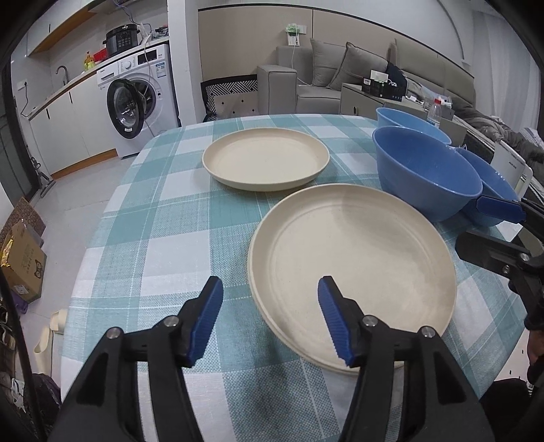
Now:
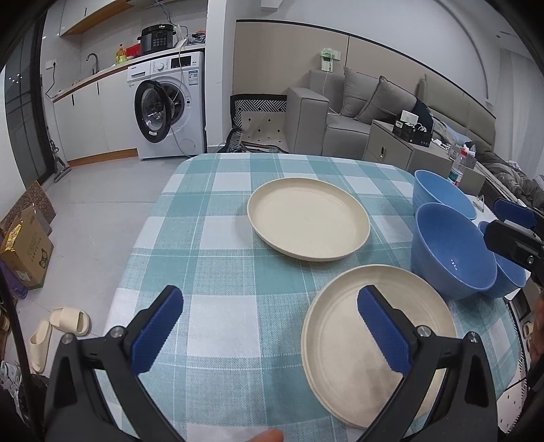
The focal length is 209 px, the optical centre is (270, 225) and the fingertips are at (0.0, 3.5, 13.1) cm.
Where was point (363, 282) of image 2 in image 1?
[324, 204]
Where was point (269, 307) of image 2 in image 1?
[222, 238]
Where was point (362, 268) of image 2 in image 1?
[319, 187]
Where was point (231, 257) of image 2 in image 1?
[187, 201]
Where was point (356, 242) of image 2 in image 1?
[314, 170]
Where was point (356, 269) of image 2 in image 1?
[312, 188]
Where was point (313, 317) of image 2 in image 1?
[262, 238]
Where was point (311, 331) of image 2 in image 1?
[261, 252]
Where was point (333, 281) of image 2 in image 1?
[284, 200]
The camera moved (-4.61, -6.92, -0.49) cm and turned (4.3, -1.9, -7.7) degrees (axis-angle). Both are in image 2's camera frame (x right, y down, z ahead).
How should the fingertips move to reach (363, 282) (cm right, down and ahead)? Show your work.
In image 1: (324, 204)
Lens distortion: too large to triangulate
Estimated depth ≈ 23.9 cm
Right of the camera ≈ 11.8 cm
Down from the camera ≈ 7.2 cm
Offset = (right, down, depth) − fingertips = (11.8, 7.2, 23.9) − (0.0, 3.5, 13.1) = (11.8, 3.7, 10.8) cm
If I closed now, would that point be between the fingertips? no
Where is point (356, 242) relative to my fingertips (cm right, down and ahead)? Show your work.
In image 1: (314, 170)
Lens distortion: small
Corrected for the turn = (314, 170) rotated by (-4.3, 1.9, 7.7) degrees = (326, 193)
Disparity in y = 193 − 242 = -49 px
Pixels from centre = 193 − 225 = -32 px
Depth = (focal length × move down − pixels from centre × move ahead) ÷ disparity = (209 × (-6.92) − (-32) × (-0.49)) ÷ (-49) = (-1446.28 − 15.68) ÷ (-49) = -1461.96 ÷ (-49) = 29.8 cm
Right of the camera ≈ 13.1 cm
Down from the camera ≈ 2.6 cm
Offset = (right, down, depth) − fingertips = (13.1, 2.6, 29.8) − (0.0, 3.5, 13.1) = (13.1, -0.9, 16.7) cm
If I closed now, would that point be between the fingertips? no
